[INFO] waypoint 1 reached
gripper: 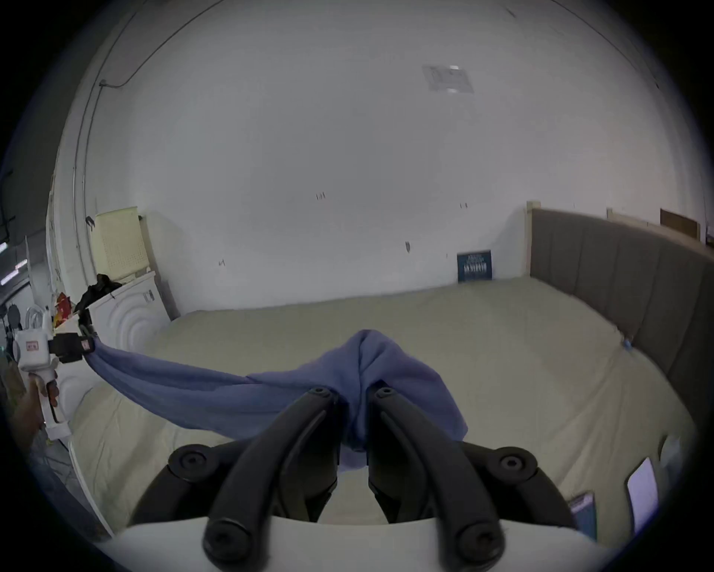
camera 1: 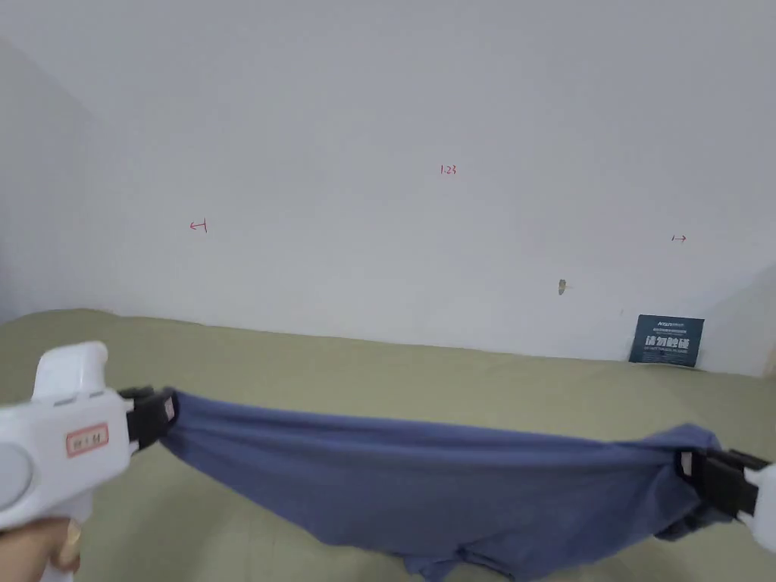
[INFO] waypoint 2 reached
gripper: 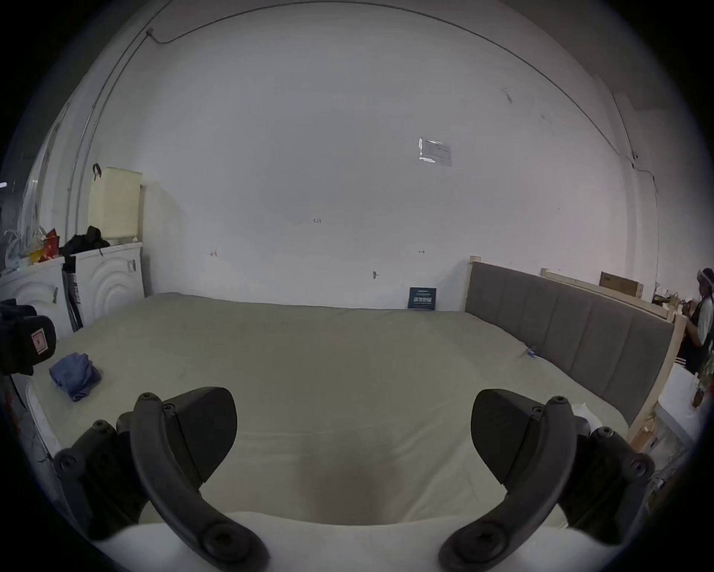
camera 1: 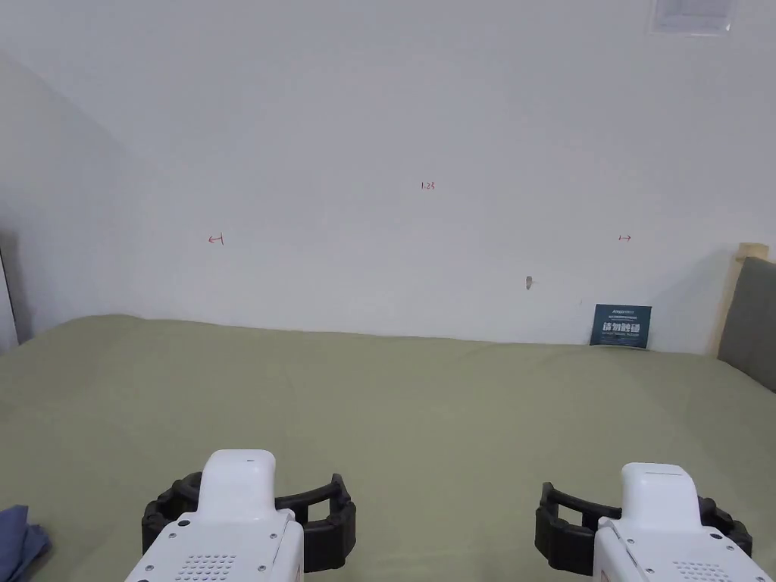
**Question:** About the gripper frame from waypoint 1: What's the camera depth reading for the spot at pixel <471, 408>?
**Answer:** 305 millimetres

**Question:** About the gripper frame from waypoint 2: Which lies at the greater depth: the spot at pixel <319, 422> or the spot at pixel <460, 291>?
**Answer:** the spot at pixel <460, 291>

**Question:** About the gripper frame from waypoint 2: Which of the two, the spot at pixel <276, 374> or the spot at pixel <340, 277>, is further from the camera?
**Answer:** the spot at pixel <340, 277>

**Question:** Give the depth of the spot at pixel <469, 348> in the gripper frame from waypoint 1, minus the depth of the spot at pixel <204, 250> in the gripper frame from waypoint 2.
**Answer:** -606 millimetres

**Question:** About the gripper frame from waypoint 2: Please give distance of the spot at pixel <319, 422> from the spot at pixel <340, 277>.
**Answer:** 868 millimetres

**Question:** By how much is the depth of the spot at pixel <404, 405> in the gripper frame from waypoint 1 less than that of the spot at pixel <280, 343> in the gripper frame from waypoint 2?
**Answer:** 605 millimetres

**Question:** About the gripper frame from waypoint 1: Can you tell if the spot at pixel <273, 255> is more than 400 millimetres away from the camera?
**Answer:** yes

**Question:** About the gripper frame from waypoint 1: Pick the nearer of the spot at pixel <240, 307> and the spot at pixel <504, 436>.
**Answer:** the spot at pixel <504, 436>

